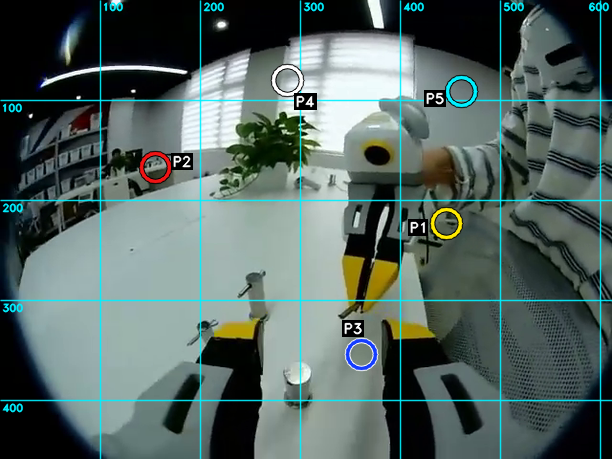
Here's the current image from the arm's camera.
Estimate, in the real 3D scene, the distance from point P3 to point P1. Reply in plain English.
Point P3 and point P1 sit about 5.8ft from each other.
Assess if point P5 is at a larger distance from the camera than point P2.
No.
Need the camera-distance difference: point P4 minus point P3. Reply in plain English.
How much farther point P4 is than point P3 from the camera: 6.4ft.
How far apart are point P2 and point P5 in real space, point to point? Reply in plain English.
The segment joining point P2 and point P5 has a length of 14.5ft.
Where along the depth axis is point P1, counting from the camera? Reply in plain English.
The range from the camera to point P1 is 5.2ft.
